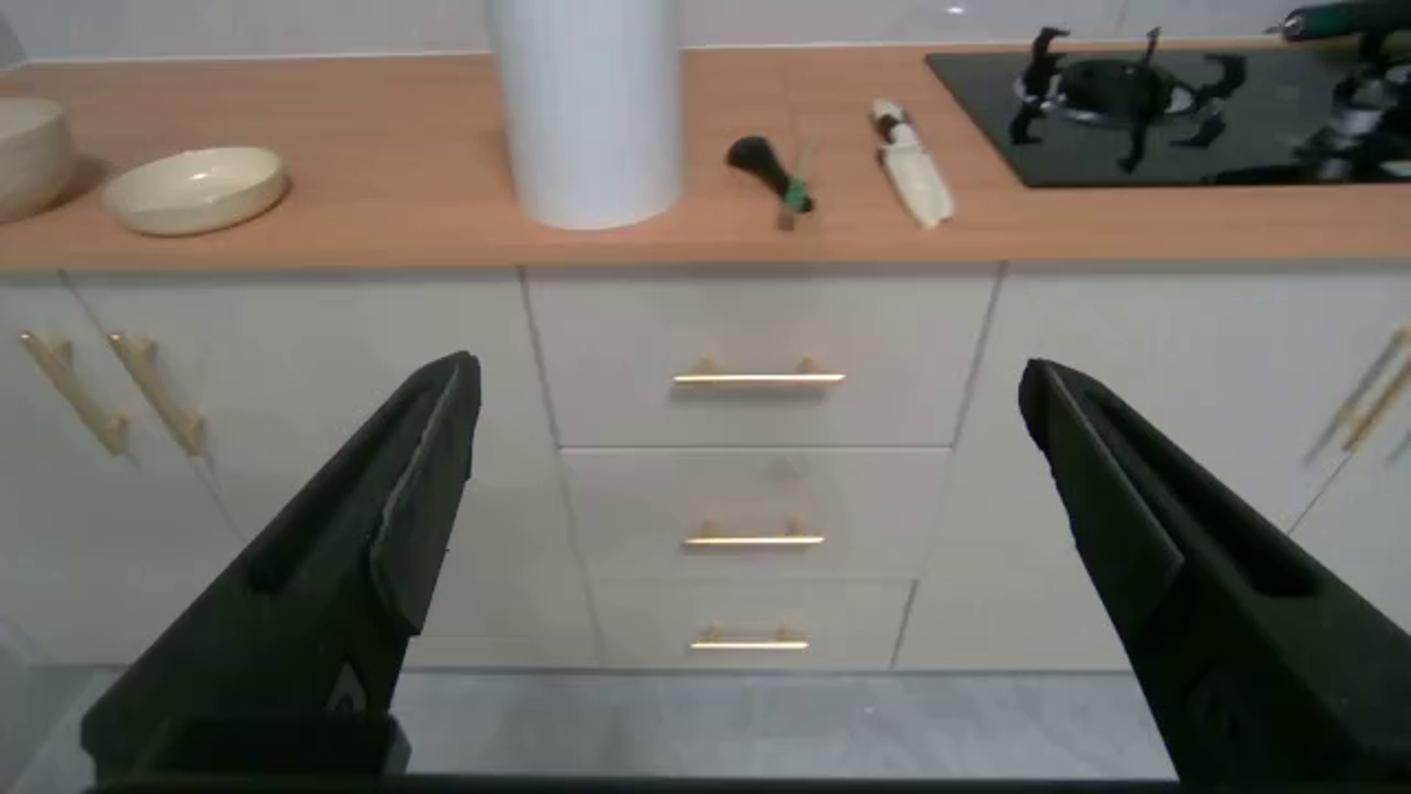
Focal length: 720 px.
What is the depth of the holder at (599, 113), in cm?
53.0
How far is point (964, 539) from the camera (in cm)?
78.4
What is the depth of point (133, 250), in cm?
54.6
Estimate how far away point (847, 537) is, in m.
0.779
